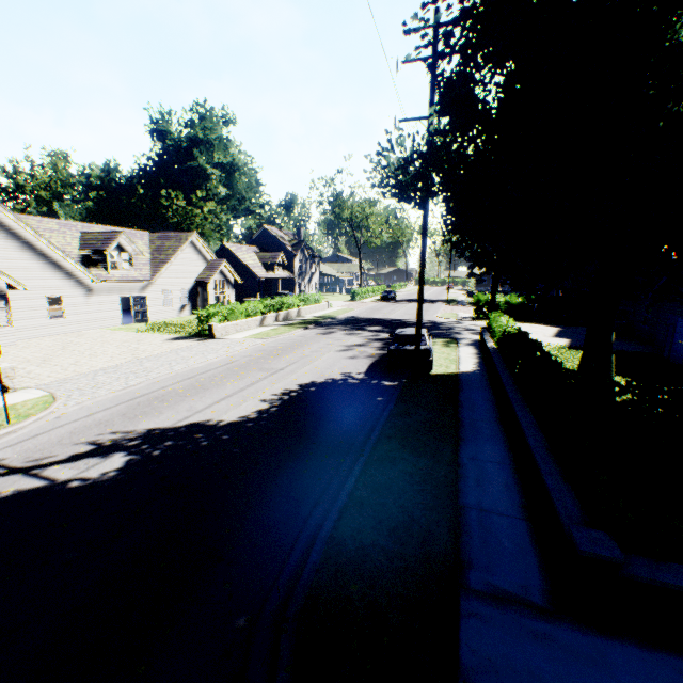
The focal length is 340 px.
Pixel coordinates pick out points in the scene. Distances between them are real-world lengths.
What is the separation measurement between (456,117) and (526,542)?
9.08 metres

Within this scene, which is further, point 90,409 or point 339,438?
point 90,409

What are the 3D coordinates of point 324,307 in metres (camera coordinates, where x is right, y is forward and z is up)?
(-1.88, 38.84, 3.82)

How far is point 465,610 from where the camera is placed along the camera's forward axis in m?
4.18

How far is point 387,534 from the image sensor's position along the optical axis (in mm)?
5398

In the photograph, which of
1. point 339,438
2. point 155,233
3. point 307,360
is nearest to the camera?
point 339,438

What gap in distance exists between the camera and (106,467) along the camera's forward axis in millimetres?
7273

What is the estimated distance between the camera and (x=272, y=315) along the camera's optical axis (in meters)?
27.8

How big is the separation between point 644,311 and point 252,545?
27.6m

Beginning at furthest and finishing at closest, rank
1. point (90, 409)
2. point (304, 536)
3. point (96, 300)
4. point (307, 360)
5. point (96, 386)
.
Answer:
point (96, 300) → point (307, 360) → point (96, 386) → point (90, 409) → point (304, 536)

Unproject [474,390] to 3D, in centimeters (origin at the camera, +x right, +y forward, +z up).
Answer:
(477, 1227, -174)

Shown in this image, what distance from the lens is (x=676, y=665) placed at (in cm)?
363

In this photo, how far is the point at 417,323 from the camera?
1235 cm

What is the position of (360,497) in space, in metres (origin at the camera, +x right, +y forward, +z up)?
(0.34, 6.27, -2.87)

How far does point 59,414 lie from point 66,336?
590 inches

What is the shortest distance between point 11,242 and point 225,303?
1799cm

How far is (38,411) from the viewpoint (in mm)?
9883

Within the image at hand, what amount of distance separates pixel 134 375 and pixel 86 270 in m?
14.2

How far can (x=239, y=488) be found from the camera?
21.9ft

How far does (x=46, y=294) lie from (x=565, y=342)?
32.9 metres

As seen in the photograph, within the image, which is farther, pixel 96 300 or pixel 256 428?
pixel 96 300

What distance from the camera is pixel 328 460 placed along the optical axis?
7.72 metres

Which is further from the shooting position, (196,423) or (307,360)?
(307,360)
